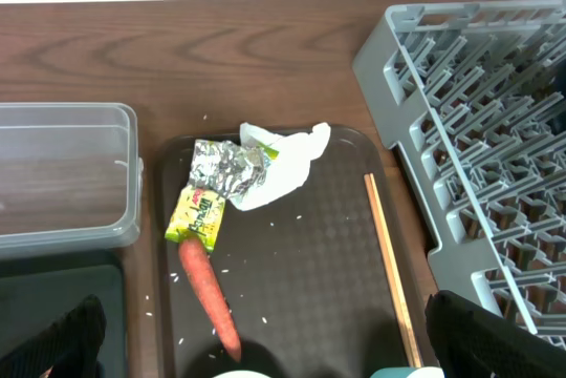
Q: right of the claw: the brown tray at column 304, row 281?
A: yes
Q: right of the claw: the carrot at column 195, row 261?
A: no
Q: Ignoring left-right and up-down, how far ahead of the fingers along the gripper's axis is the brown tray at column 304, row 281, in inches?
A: approx. 9.4 inches
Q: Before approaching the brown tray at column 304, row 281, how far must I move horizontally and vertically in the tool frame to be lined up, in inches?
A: 1.7 inches right, then 7.8 inches down
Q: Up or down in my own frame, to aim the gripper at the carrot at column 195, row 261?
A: down
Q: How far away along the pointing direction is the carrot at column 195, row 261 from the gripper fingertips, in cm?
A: approx. 21.6 centimetres
